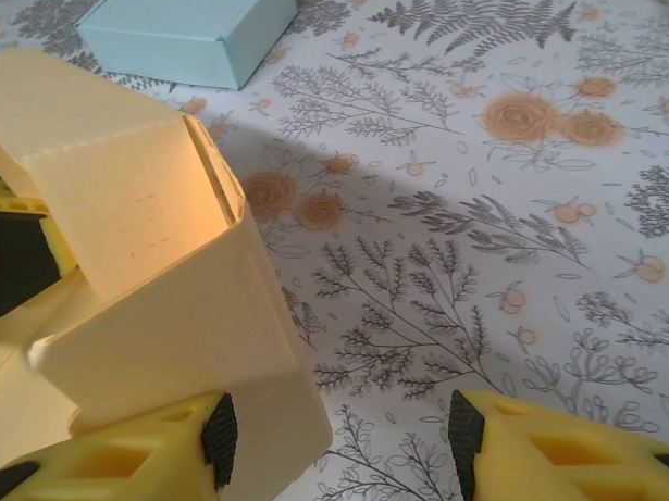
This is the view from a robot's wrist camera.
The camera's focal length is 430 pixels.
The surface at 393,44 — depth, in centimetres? Approx. 33.2 centimetres.
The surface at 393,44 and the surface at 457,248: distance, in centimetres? Approx. 19.1 centimetres.
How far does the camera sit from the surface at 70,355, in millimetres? Approx. 69 millimetres.
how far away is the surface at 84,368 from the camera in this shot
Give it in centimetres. Approx. 7.1 centimetres.
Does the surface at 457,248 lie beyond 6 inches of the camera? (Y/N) Y.
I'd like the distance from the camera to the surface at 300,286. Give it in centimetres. Approx. 23.7 centimetres.
